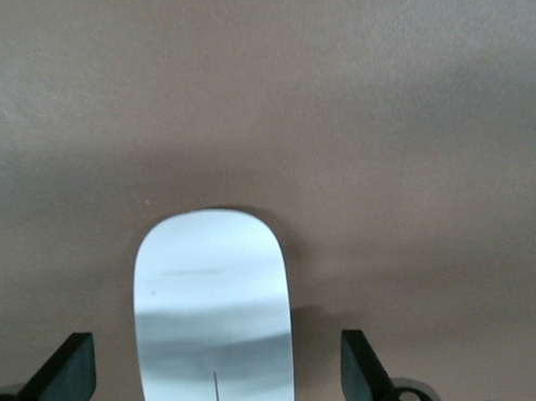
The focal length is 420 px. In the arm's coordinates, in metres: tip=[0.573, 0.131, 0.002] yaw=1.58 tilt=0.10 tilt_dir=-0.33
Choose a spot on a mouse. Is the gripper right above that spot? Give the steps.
Mouse: pixel (212, 318)
Going straight down, the gripper lands at: (219, 339)
Error right in the picture ≈ -0.002 m
Error up in the picture ≈ 0.010 m
Picture right, in the arm's axes = (cos(yaw), sin(yaw)) = (cos(1.58), sin(1.58)) = (-0.009, 1.000)
Picture up, in the arm's axes = (-sin(yaw), cos(yaw)) = (-1.000, -0.009)
Move = error right · picture right + error up · picture up = -0.002 · (-0.009, 1.000) + 0.010 · (-1.000, -0.009) = (-0.010, -0.002) m
Goal = tip + move = (0.573, 0.131) + (-0.010, -0.002) = (0.563, 0.129) m
Distance to move = √((-0.010)² + (-0.002)²) = 0.010 m
Lined up (within 0.02 m)? 0.010 < 0.02, so yes
